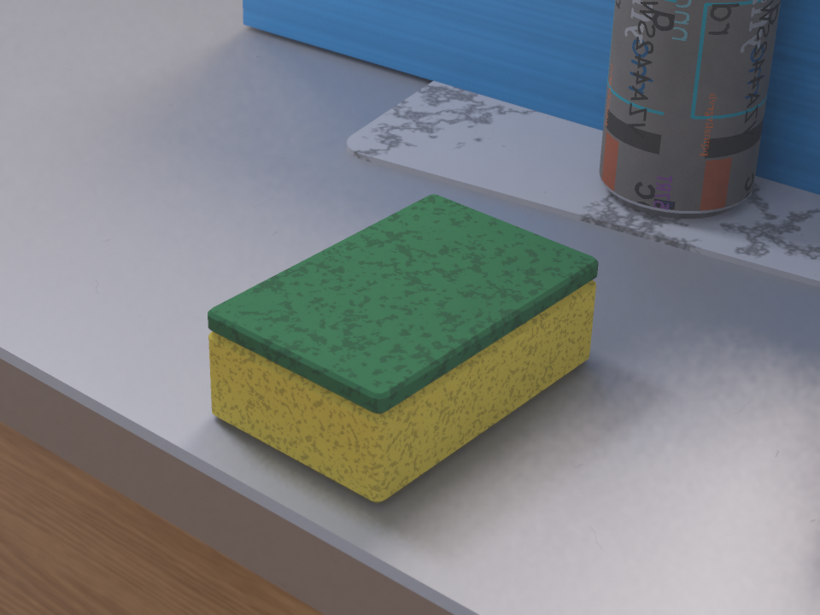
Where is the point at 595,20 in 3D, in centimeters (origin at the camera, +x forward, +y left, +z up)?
(59.7, -6.7, 10.4)

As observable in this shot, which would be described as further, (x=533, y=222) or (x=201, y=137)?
(x=201, y=137)

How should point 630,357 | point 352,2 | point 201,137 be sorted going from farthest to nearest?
point 352,2 > point 201,137 > point 630,357

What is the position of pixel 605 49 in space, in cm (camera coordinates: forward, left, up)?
(60.0, -7.1, 9.4)

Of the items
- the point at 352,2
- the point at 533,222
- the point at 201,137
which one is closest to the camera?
the point at 533,222

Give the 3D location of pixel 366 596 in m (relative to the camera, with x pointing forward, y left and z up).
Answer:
(0.407, 0.011, -0.071)

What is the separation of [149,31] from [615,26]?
23.7 centimetres

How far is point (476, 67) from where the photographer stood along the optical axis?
637 millimetres

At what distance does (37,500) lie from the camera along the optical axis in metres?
1.50

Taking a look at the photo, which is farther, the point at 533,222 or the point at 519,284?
the point at 533,222

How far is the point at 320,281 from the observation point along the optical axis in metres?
0.45

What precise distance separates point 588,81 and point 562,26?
0.073ft

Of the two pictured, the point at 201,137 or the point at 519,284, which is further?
the point at 201,137

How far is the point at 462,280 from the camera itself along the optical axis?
451mm

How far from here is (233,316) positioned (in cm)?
43.2

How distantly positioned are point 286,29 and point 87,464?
27.2 cm

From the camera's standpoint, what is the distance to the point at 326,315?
0.43m

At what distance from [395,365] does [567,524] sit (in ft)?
0.19

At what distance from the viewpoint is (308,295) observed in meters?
0.44

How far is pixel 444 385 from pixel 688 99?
0.16 metres

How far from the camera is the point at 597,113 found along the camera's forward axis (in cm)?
61.3

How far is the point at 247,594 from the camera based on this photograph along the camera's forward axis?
4.580 feet

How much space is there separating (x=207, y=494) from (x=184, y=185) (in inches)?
6.54
